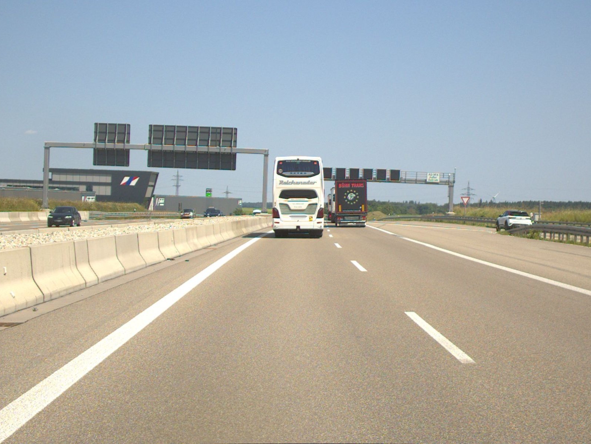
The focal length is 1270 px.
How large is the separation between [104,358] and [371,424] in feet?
14.7

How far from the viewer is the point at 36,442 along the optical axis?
7.99 meters

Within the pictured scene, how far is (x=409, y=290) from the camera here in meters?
23.0

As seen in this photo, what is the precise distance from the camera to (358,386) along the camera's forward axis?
35.0 ft

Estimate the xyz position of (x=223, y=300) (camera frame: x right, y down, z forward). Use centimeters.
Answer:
(-115, 124, 2012)

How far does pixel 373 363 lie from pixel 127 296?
9.27 metres

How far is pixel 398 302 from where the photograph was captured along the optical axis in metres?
20.1

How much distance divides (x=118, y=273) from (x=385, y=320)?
9.84m

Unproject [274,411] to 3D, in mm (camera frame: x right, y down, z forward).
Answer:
(-156, 1400, 9442)

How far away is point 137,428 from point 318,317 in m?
8.85

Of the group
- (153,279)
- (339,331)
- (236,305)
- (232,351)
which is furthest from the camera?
(153,279)

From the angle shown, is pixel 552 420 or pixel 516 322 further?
pixel 516 322

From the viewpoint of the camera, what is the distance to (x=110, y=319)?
1665 cm

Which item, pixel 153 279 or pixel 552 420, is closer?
pixel 552 420

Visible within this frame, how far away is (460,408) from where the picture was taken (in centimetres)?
961

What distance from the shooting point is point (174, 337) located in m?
14.5

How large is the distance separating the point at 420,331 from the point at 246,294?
6309 mm

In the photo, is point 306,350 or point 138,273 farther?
point 138,273

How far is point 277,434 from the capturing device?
27.7 ft

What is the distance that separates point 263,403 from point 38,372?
2.68m

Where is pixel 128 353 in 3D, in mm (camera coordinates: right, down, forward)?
(-1701, 1328, 12901)

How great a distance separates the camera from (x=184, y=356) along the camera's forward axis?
497 inches

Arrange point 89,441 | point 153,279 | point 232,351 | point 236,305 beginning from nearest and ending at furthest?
point 89,441 → point 232,351 → point 236,305 → point 153,279
